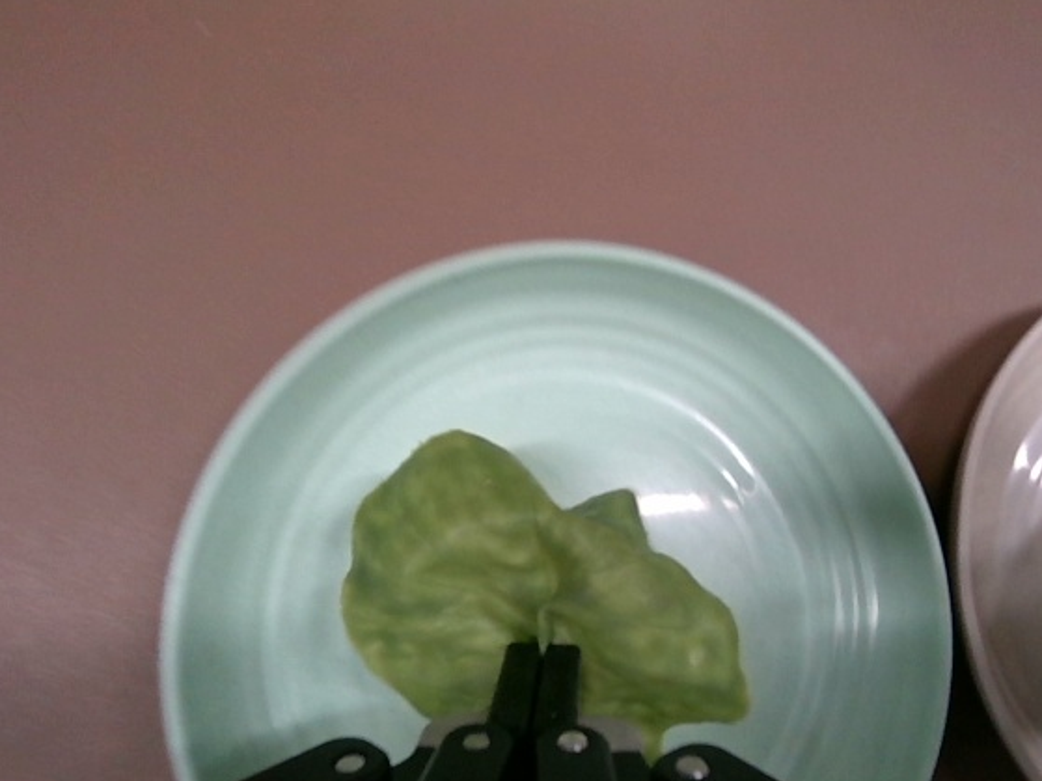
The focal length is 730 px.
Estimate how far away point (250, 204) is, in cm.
20.5
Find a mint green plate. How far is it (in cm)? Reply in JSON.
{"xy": [731, 411], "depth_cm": 20.7}
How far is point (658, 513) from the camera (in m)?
0.201
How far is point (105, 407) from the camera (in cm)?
19.1
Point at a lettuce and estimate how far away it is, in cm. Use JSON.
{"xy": [537, 589], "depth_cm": 16.2}
